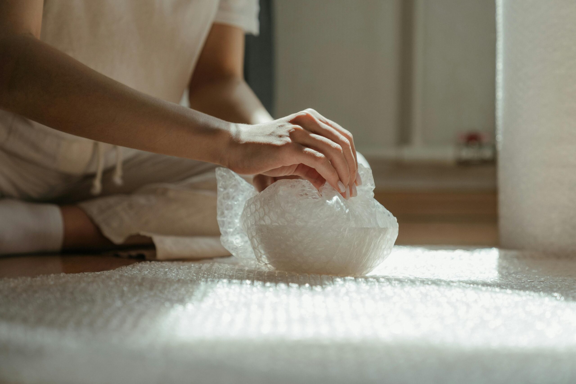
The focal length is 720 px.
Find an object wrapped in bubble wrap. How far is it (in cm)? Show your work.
Position in the image: (304, 225)
Endpoints: (217, 213), (396, 237)
Span in the image = √((396 − 217)² + (237 − 213)²) = 181 px
Actual span ≈ 19.5 cm
Distance = focal length × actual span / span in the image = 720 × 19.5 / 181 = 77.6 cm
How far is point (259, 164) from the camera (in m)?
0.771
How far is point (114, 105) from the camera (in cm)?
76.1
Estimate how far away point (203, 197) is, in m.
1.048
